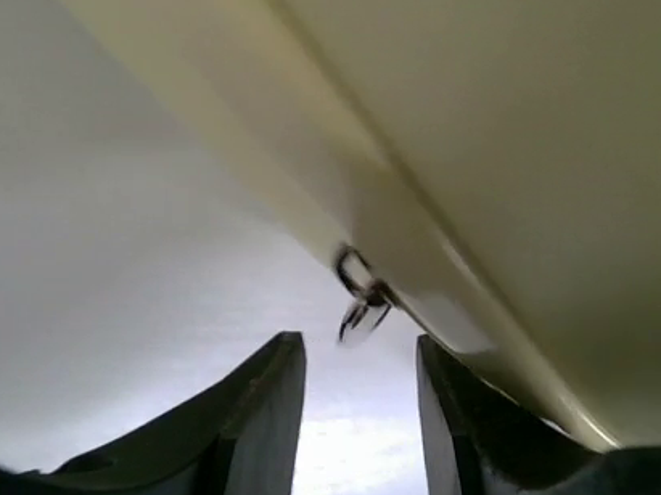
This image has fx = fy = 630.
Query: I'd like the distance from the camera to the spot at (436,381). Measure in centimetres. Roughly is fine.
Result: I'd say 11 centimetres.
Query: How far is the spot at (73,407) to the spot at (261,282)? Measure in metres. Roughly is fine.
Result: 0.06 metres
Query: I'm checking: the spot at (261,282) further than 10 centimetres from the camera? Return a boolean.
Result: True
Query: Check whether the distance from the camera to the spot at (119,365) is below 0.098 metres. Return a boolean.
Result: False
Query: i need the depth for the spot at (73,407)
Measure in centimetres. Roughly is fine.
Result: 18 centimetres, roughly.
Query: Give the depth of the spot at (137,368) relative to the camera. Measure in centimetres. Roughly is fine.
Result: Around 19 centimetres.
